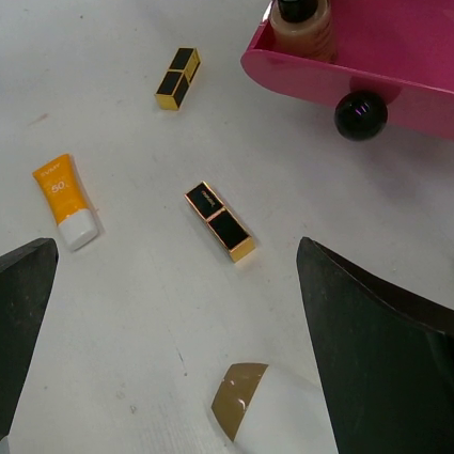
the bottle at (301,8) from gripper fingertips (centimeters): 17.8
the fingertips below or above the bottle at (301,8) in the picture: below
